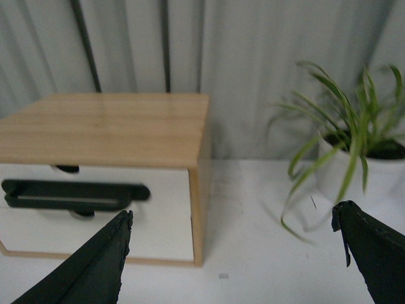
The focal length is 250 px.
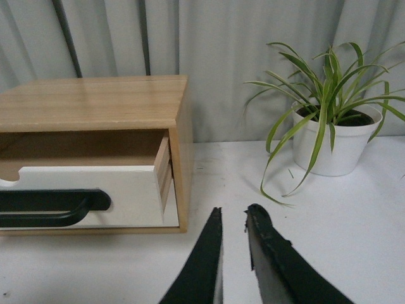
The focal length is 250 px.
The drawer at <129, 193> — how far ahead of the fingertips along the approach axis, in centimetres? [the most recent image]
13.6 cm
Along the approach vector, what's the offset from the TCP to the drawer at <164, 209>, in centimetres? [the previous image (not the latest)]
18.4 cm
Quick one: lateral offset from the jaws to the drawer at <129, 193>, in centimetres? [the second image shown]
8.6 cm left
